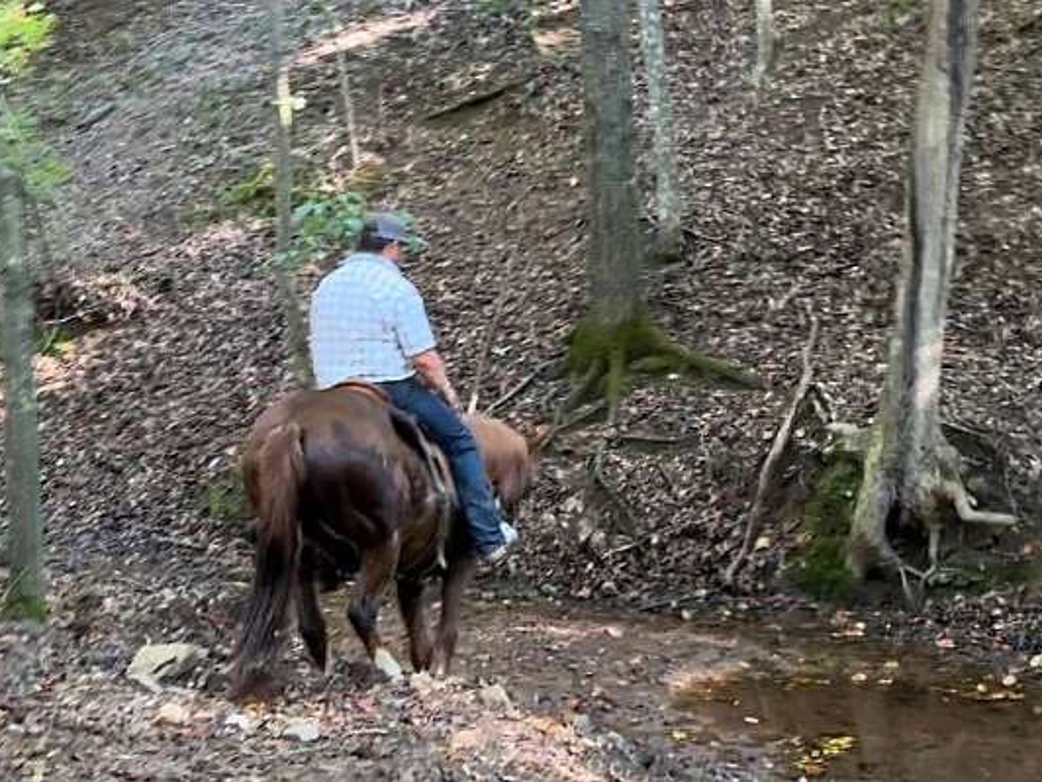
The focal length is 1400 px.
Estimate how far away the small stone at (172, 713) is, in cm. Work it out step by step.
Edge pixels: (155, 713), (190, 717)
Real size ≈ 16.8 cm
Apparent size = √((190 - 155)² + (717 - 713)²) = 35 px
Depth = focal length × real size / apparent size = 1400 × 16.8 / 35 = 672.0 cm
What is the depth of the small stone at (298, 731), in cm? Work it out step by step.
Edge pixels: (281, 731), (320, 731)
Real size ≈ 18.2 cm
Apparent size = 320 - 281 = 39 px
Depth = focal length × real size / apparent size = 1400 × 18.2 / 39 = 653.3 cm
